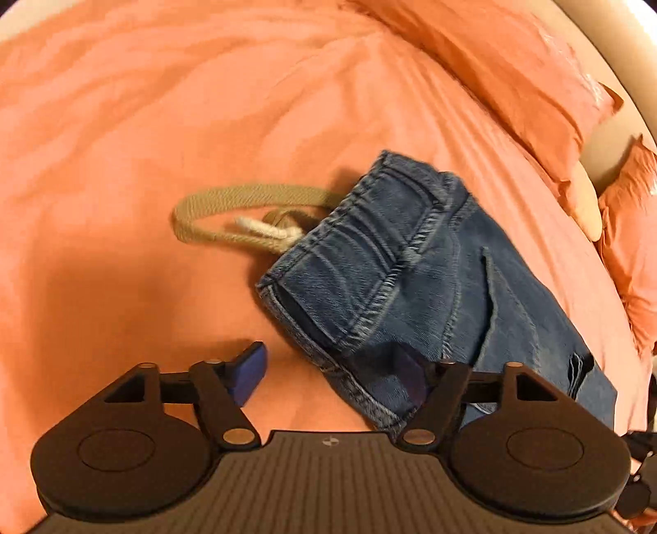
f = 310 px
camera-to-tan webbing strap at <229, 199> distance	17.5 cm
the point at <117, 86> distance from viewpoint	15.8 cm
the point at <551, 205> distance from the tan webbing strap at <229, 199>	58.8 cm
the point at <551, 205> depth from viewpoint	47.3 cm
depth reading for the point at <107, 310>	12.3 cm
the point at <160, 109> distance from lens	17.1 cm
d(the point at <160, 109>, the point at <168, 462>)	21.8 cm
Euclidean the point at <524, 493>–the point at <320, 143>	25.0 cm
